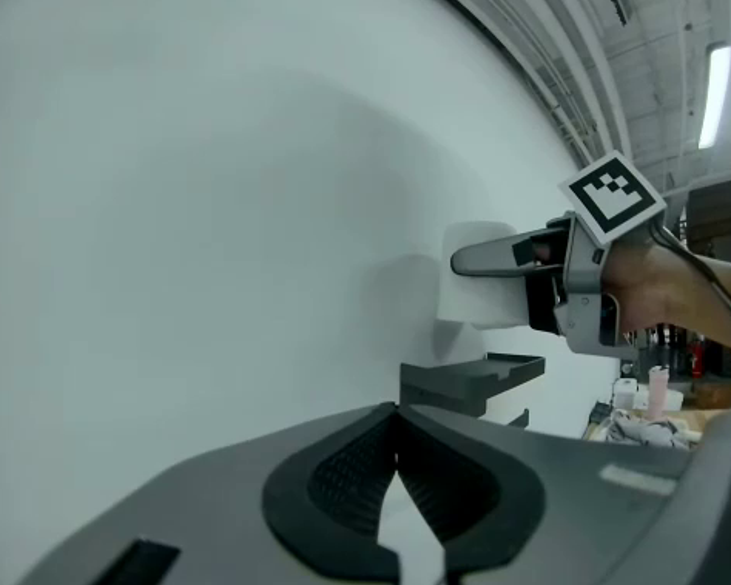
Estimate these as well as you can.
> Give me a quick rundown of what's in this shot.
A wrist camera view of a white wall with a dark shelf-like fixture on it, while a second hand-held gripper with a black-and-white marker holds a white object near the wall.
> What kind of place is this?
It's an indoor space with a large white wall and exposed pipes along the ceiling.
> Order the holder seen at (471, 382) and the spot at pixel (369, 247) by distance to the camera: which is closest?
The holder seen at (471, 382).
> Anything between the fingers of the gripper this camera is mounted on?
No, its black fingers don't appear to be holding anything.
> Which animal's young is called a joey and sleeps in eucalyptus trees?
The koala
